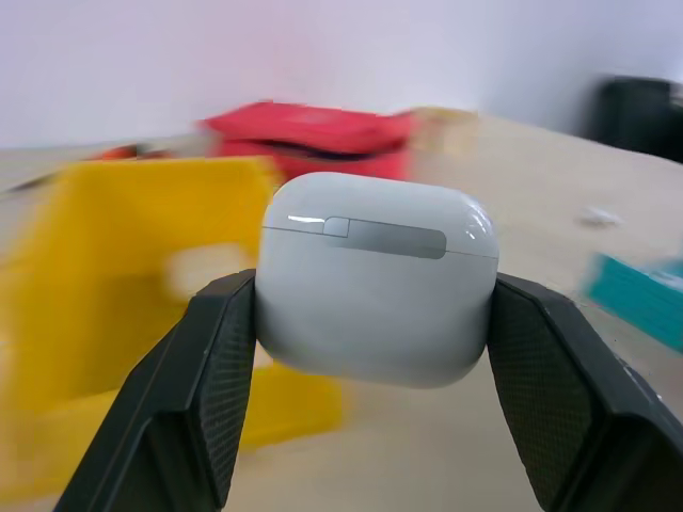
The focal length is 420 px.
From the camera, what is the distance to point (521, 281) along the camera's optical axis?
90 millimetres

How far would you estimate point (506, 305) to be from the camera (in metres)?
0.086

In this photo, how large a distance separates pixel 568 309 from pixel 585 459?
0.024 m

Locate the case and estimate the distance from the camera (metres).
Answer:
(374, 278), 0.086 metres

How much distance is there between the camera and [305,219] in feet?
0.287

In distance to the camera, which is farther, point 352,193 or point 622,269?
point 622,269

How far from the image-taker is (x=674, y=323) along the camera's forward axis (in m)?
0.267

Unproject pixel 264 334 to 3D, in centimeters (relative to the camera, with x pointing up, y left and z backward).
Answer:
(-1.7, 1.7, -9.2)

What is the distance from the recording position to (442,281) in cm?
8.6

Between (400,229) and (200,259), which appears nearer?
(400,229)

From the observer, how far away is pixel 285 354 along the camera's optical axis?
0.091 metres

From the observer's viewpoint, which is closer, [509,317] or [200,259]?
[509,317]

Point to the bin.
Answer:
(108, 278)

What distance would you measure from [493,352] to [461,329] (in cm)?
1.3

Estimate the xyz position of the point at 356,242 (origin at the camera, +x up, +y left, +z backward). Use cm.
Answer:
(0.3, -0.3, -8.7)

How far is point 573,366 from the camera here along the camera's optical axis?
0.061m

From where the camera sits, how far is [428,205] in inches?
3.39

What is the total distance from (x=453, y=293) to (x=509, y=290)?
0.011 meters
